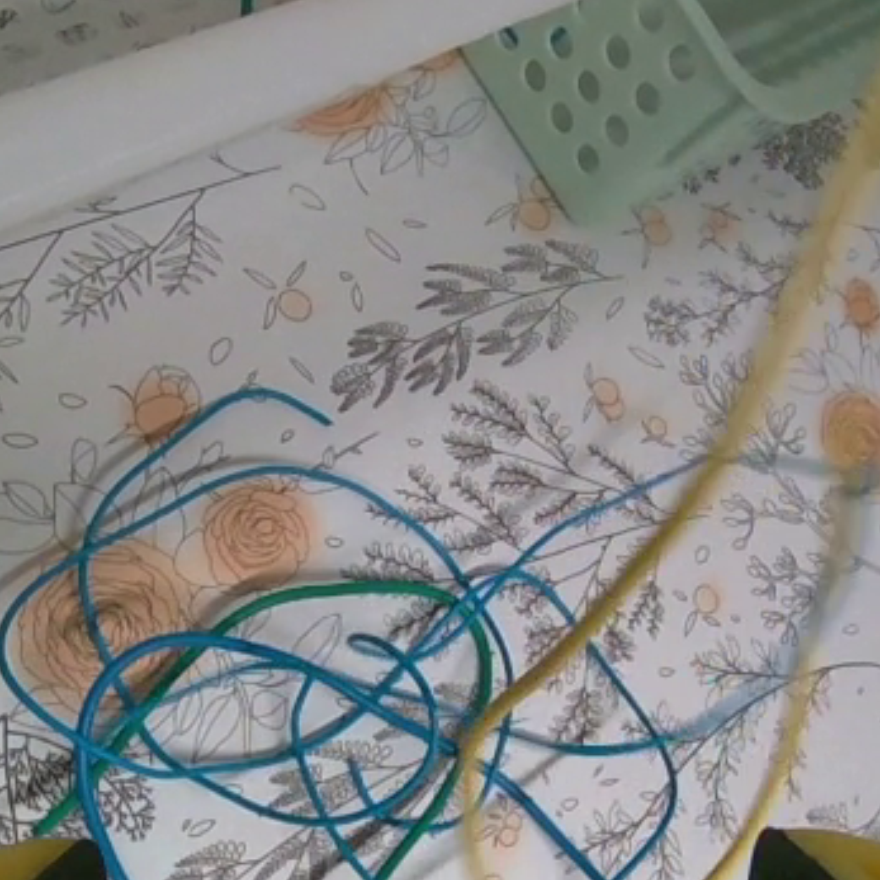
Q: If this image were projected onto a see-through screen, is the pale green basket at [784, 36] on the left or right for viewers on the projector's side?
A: right
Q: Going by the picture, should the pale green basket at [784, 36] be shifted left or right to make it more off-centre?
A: right
